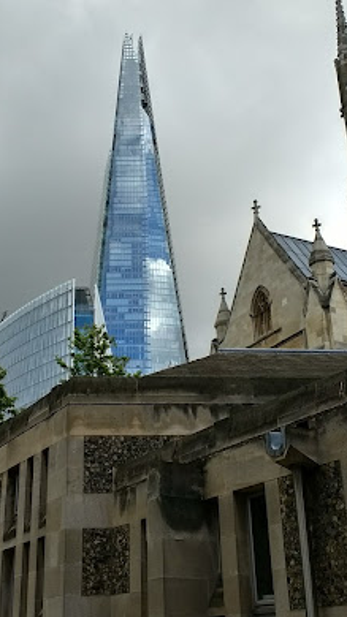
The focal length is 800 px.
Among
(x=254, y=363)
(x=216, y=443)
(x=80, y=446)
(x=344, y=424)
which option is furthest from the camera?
(x=254, y=363)

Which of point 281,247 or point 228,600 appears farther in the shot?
point 281,247

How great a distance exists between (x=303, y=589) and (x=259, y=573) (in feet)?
4.42

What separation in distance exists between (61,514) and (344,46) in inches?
1900

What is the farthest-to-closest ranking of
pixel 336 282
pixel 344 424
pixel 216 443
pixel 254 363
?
pixel 336 282 > pixel 254 363 > pixel 216 443 > pixel 344 424

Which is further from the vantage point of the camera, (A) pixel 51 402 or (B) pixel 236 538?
(A) pixel 51 402

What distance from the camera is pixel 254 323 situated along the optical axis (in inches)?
1548

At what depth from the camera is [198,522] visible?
11.8 metres

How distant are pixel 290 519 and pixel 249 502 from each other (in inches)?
49.1

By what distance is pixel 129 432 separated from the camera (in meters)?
14.7

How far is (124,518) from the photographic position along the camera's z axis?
44.8 ft

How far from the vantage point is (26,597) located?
15516mm

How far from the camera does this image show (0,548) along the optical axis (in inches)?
668

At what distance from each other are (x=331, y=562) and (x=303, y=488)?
921 mm

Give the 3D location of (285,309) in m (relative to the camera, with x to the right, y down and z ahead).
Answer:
(5.13, 0.03, 36.84)

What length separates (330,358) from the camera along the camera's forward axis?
19791 millimetres

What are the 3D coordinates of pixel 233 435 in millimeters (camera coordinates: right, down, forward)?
(866, 1838, 11658)

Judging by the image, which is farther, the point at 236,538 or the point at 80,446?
the point at 80,446

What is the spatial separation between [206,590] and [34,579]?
4.81 meters

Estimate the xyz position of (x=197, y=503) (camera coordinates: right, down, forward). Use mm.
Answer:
(345, 2856, 11817)

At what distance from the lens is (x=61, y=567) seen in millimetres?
13752

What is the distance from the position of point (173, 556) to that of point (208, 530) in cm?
67

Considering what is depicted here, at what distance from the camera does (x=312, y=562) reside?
9633mm
